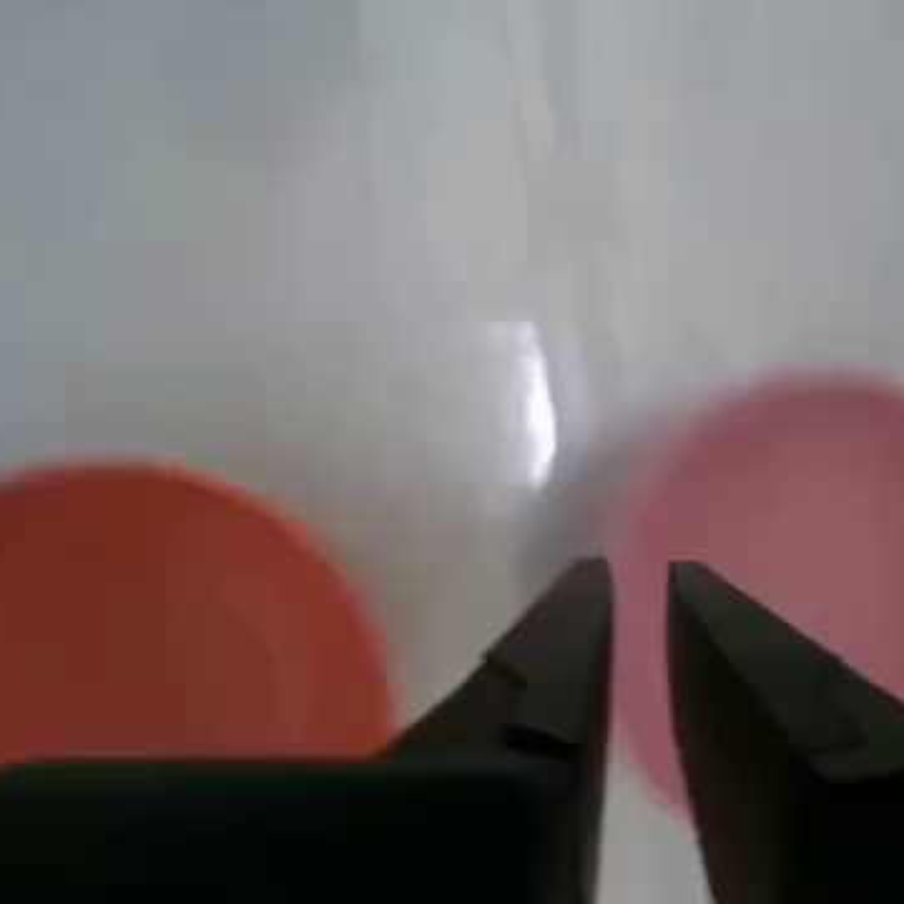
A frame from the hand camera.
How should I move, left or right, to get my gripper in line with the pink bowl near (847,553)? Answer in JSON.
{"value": "right"}
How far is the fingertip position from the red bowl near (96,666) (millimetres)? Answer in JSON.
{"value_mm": 218}
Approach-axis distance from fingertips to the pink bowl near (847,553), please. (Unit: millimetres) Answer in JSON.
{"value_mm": 165}
